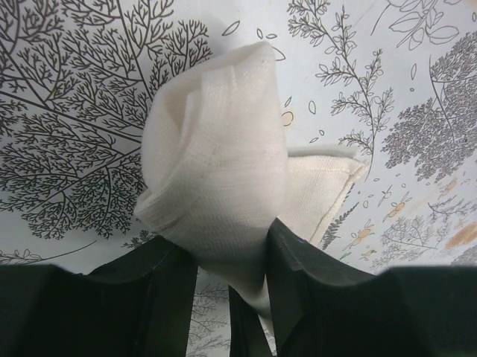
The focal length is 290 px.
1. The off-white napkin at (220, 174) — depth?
Close to 10 cm.
